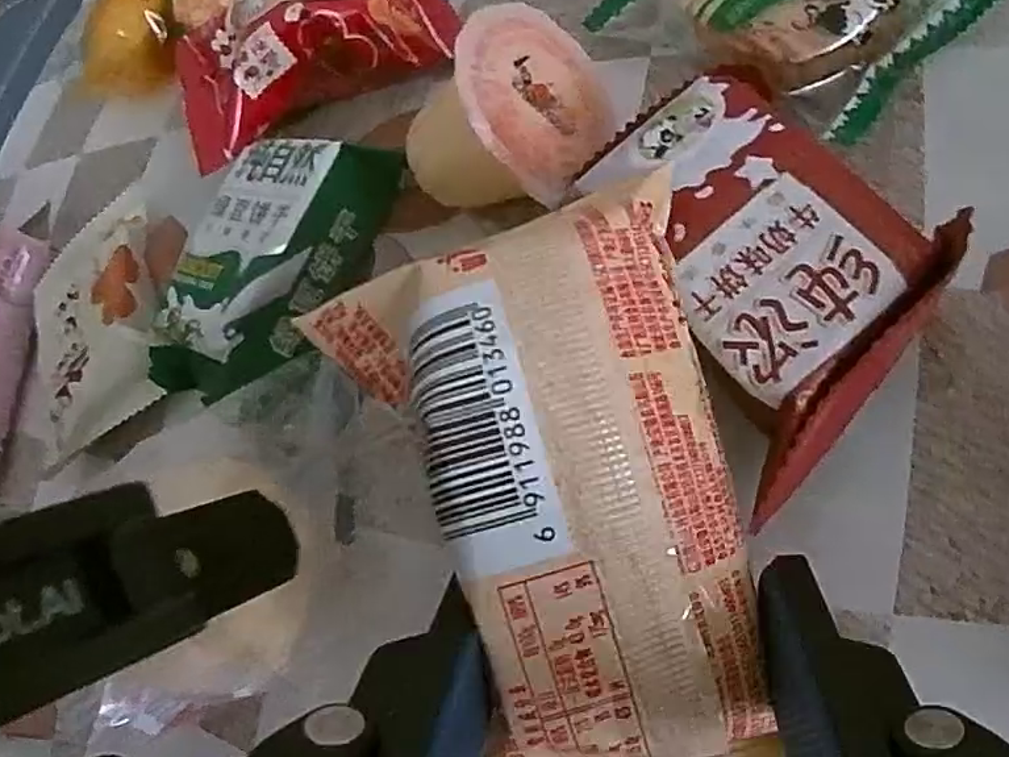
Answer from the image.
**Question:** how long the barcode located at (x=483, y=433) in real life
**Answer:** 39 millimetres

**Question:** What's the range from the camera to the jelly cup located at (x=518, y=105)?
**Answer:** 158 millimetres

**Question:** the depth at the red-and-white milk biscuit pack located at (x=782, y=277)?
**Answer:** 129 millimetres

**Question:** How far is the barcode located at (x=483, y=433) located from the red-and-white milk biscuit pack located at (x=782, y=277)?
**Answer:** 56 millimetres

**Question:** Say the depth of the barcode located at (x=483, y=433).
**Answer:** 103 millimetres

